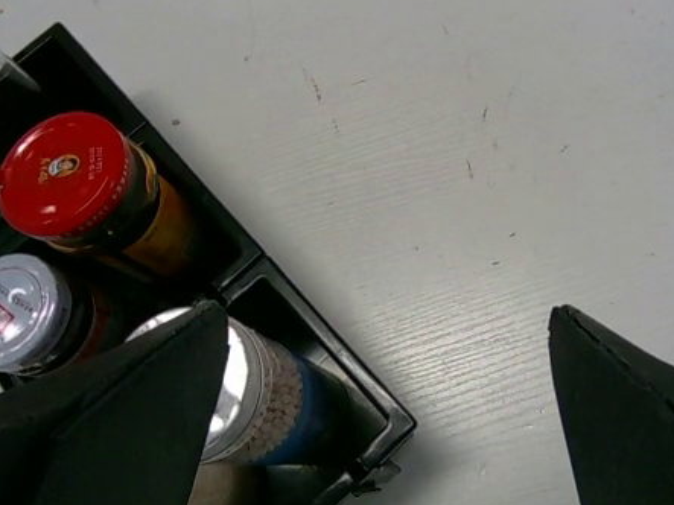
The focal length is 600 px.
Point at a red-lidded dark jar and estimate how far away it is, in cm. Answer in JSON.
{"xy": [75, 186], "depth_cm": 27.6}
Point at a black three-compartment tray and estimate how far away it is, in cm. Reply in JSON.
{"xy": [238, 274], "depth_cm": 31.4}
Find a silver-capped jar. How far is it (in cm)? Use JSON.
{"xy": [25, 320], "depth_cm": 30.1}
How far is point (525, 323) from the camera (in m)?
0.359
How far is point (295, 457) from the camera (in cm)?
29.3
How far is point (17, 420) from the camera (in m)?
0.076
